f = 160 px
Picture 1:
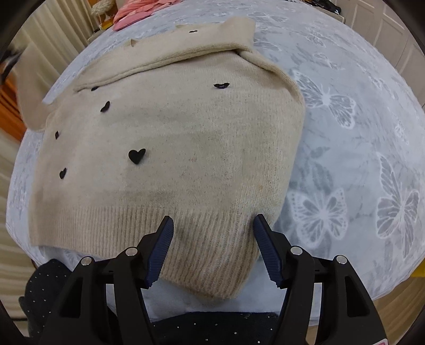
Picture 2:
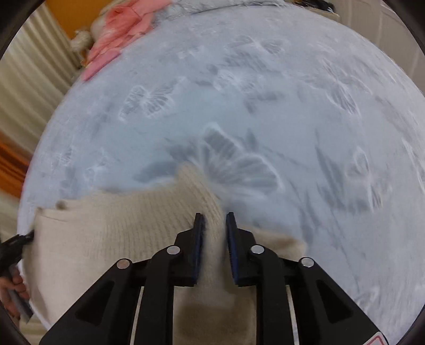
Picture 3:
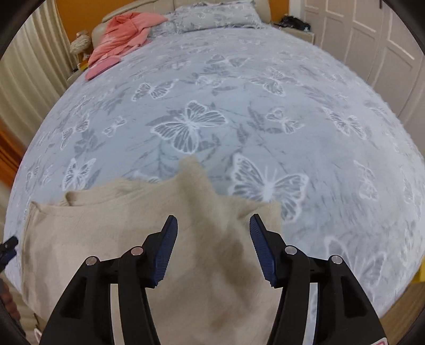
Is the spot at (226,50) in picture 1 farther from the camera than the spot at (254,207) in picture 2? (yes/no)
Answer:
yes
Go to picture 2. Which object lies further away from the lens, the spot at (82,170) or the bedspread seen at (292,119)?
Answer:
the spot at (82,170)
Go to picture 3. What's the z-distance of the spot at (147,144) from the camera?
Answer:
10.8 inches
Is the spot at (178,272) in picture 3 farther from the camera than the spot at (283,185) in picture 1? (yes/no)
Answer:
yes
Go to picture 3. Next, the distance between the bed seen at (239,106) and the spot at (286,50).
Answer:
21.1 inches
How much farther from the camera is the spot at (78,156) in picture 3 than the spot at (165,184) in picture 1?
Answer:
5.7 inches
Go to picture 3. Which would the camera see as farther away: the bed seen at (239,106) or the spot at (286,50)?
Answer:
the spot at (286,50)
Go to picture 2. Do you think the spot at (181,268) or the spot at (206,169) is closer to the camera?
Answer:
the spot at (181,268)
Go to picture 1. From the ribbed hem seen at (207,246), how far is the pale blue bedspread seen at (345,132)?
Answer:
8.2 inches
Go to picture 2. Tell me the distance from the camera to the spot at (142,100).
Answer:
10.0 inches
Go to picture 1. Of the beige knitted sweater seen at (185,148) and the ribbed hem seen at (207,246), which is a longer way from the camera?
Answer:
the beige knitted sweater
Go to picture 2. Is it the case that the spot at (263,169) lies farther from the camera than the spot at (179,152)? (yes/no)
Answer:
no
